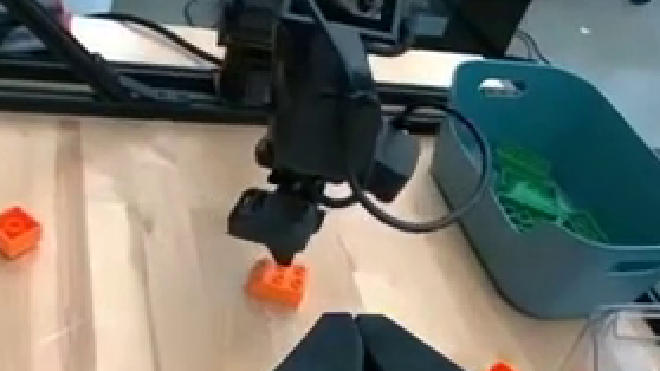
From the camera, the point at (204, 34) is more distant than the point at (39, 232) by 31.4 centimetres.
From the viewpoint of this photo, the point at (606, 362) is 70.9 centimetres away.
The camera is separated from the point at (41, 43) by 78.5 centimetres.
